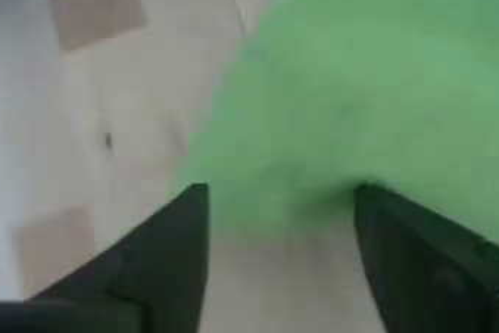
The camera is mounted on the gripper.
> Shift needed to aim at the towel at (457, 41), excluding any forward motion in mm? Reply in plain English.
The in-plane displacement between the gripper axis and the towel at (457, 41) amounts to 69 millimetres right and 21 millimetres up.
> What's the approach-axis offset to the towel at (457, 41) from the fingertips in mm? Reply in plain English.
The forward offset of the towel at (457, 41) from the gripper's fingertips along the gripper's pointing direction is 76 millimetres.
